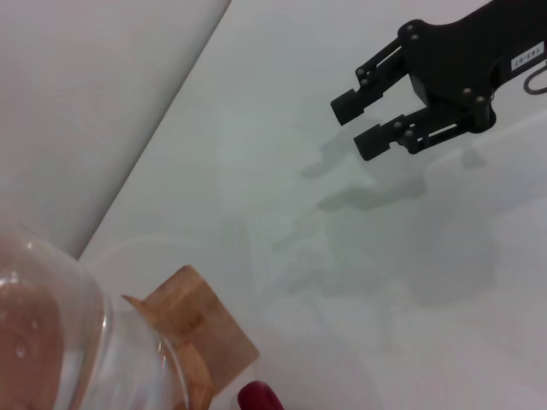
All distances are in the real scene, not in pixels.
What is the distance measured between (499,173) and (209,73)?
11.31 inches

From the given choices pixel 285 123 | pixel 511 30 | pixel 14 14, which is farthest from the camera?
pixel 285 123

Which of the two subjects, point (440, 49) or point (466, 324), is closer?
point (440, 49)

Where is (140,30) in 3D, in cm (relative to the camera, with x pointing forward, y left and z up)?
(49.2, 11.9, 16.7)

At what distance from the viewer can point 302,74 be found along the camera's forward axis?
0.500 meters

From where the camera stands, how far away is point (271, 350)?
1.209 ft

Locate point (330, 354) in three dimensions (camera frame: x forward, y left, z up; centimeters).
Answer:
(35.9, -4.3, -10.1)

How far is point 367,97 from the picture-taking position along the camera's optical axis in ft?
1.004

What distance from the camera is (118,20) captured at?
46.8cm

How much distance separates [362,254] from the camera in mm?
393

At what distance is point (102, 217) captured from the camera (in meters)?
0.477

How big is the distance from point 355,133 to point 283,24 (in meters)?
0.166

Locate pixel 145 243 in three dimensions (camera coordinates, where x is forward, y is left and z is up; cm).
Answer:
(43.6, 10.2, -3.0)

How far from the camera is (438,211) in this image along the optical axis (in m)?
0.399

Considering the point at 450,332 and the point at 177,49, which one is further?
the point at 177,49

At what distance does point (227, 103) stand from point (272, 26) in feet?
0.355

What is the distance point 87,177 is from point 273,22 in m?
0.246

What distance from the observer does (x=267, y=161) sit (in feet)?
1.492

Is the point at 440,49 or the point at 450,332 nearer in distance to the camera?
the point at 440,49

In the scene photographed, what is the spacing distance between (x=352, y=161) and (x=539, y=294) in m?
0.170

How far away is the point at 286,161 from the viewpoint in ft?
1.479

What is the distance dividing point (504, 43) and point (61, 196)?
370mm

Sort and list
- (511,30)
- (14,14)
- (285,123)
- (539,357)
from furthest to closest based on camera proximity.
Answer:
(285,123) → (14,14) → (539,357) → (511,30)
